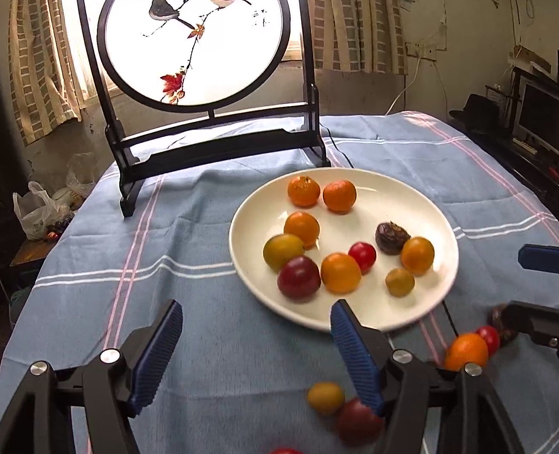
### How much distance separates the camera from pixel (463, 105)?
1071 millimeters

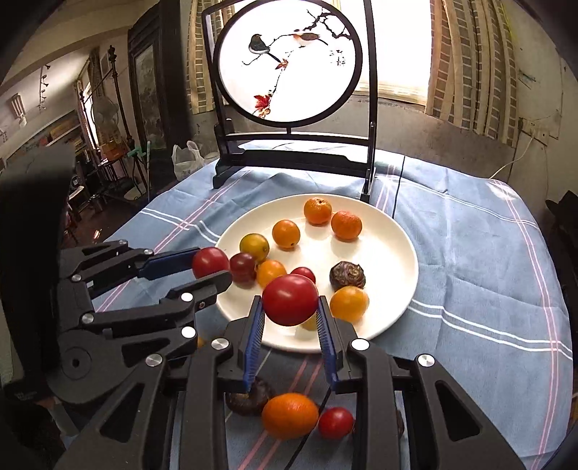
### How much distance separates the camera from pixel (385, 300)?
222 millimeters

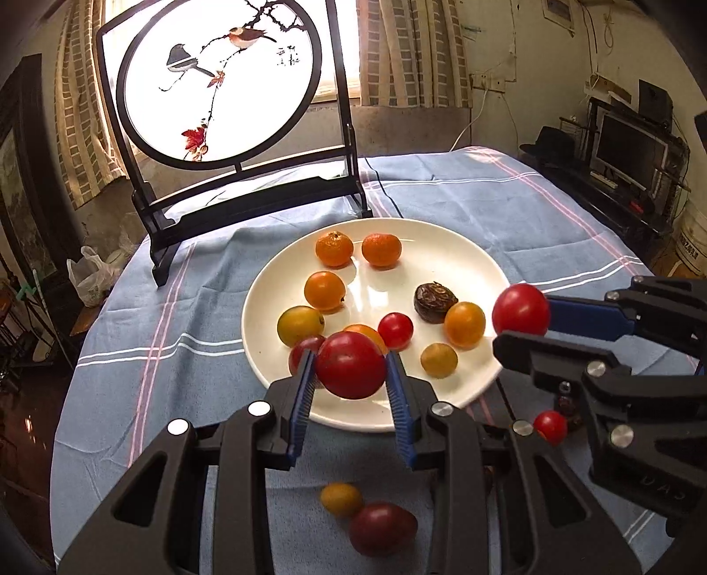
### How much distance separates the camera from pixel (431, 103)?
767 millimeters

